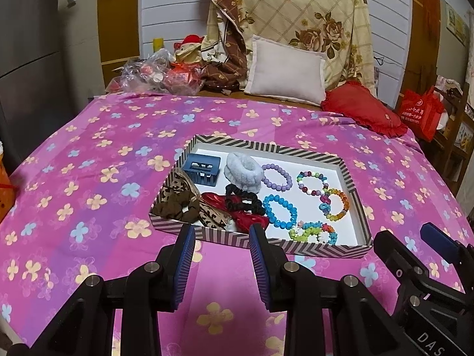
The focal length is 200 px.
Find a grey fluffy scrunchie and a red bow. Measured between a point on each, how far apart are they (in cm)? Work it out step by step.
Grey fluffy scrunchie: pixel (243, 172), depth ≈ 31.8 cm
Red bow: pixel (243, 219), depth ≈ 25.0 cm
Gap across the image ≈ 6.2 cm
Depth gap = 31.8 − 25.0 = 6.8 cm
Straight-line distance = √(gap across the image² + depth gap²) = √(6.2² + 6.8²) = 9.2 cm
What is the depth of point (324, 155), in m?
0.392
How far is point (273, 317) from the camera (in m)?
0.191
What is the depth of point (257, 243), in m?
0.101
